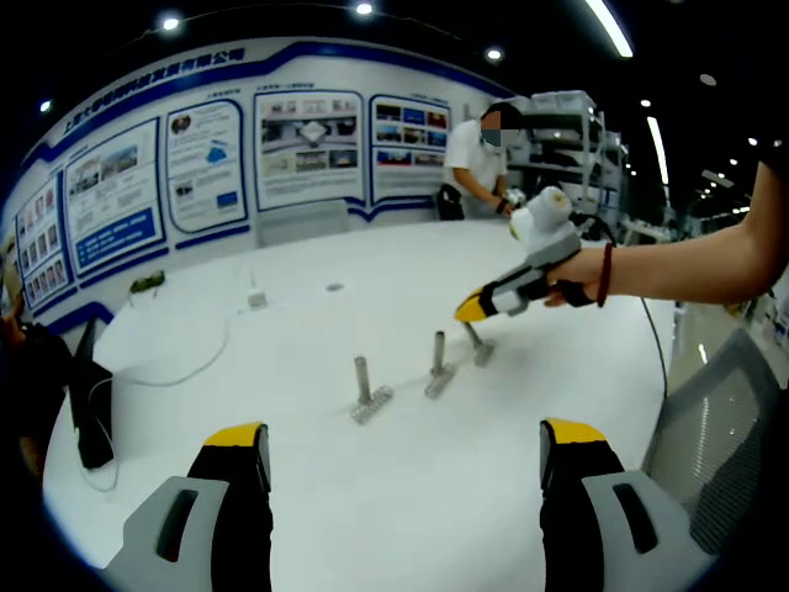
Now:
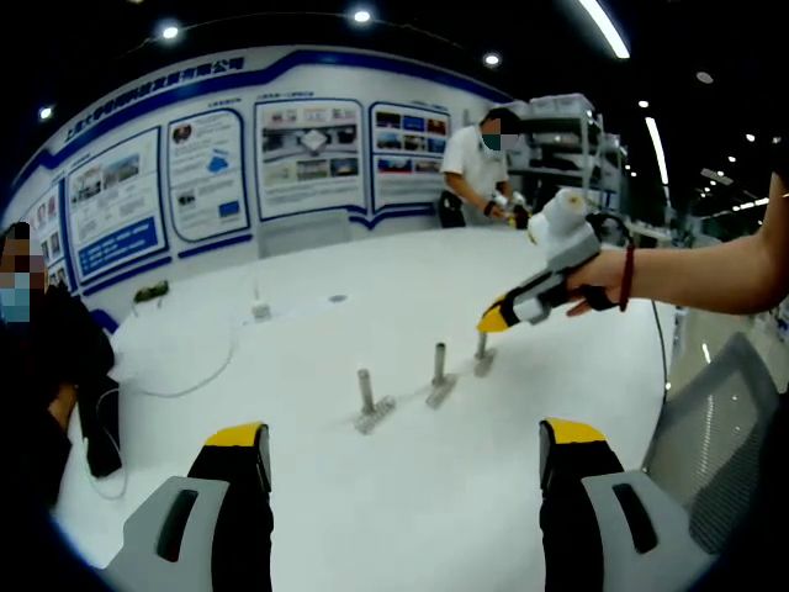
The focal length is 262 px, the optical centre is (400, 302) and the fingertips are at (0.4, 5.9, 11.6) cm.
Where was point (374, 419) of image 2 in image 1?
[371, 409]
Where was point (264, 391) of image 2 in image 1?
[260, 380]
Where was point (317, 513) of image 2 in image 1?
[314, 507]
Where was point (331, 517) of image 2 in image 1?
[327, 511]
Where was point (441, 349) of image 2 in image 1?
[441, 338]
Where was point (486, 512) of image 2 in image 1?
[486, 507]
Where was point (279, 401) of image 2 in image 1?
[275, 389]
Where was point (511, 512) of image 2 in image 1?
[511, 508]
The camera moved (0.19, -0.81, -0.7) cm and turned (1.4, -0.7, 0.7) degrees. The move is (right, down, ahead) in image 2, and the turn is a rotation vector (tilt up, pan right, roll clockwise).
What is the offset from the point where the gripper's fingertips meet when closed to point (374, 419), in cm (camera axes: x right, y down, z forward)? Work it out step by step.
Same point in image 1: (371, 409)
Lens distortion: small
Without the rotation = (371, 409) rotated by (-1.4, 0.7, -0.7) degrees = (375, 417)
Shift in y = 417 - 419 = -2 px, too small to triangulate
Estimated depth ~ 26.6 cm
Right of the camera ~ -2.8 cm
Down from the camera ~ 12.8 cm
From the fingertips = (right, down, depth) - fingertips = (-2.8, 12.8, 26.6) - (0.4, 5.9, 11.6) = (-3.2, 6.9, 15.0) cm
Between the fingers? no
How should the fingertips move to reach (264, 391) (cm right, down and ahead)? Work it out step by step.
Same point in image 1: (260, 380)
Lens distortion: too large to triangulate
Estimated depth ~ 30.1 cm
Right of the camera ~ -18.1 cm
Down from the camera ~ 11.9 cm
From the fingertips = (right, down, depth) - fingertips = (-18.1, 11.9, 30.1) - (0.4, 5.9, 11.6) = (-18.5, 6.0, 18.5) cm
Between the fingers? no
